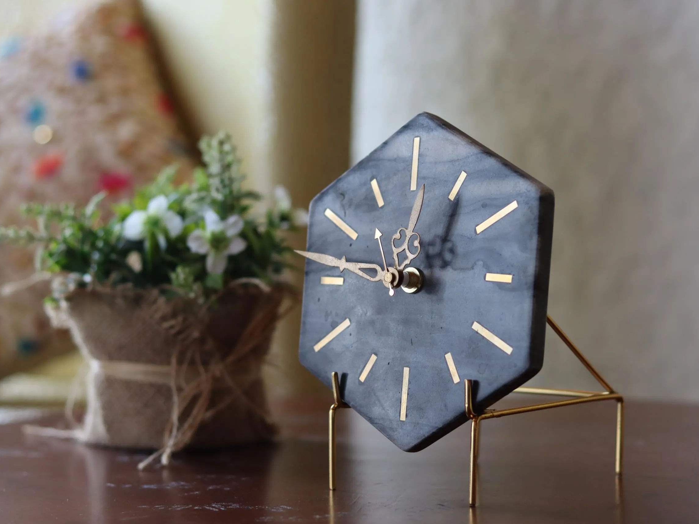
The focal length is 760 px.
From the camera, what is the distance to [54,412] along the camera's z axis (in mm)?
1061

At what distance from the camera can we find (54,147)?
4.53ft

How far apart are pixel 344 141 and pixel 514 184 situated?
0.88 m

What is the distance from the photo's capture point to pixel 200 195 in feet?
2.61

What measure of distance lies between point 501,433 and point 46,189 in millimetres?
905

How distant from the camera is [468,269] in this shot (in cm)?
56

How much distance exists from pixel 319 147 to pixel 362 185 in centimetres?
72

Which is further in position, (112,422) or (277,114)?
(277,114)

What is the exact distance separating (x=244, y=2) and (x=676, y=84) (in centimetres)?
80

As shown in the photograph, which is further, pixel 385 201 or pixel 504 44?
pixel 504 44

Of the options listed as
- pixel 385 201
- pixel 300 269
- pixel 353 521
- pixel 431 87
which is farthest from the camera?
pixel 431 87

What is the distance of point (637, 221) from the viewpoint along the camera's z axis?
130 cm

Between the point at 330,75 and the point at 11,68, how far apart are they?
2.09ft

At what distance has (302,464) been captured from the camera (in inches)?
27.4

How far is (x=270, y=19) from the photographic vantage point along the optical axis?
1344 millimetres

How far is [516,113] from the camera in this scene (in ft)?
4.62

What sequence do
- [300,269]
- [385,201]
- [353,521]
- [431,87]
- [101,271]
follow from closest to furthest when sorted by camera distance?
[353,521] < [385,201] < [101,271] < [300,269] < [431,87]

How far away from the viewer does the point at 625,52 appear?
1299 mm

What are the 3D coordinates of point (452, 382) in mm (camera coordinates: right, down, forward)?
(76, 88, 557)

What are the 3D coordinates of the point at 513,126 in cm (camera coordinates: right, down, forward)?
(30, -25, 141)

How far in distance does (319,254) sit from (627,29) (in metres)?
0.90

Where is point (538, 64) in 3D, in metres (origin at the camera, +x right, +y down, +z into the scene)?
(0.34, -0.36, 1.38)
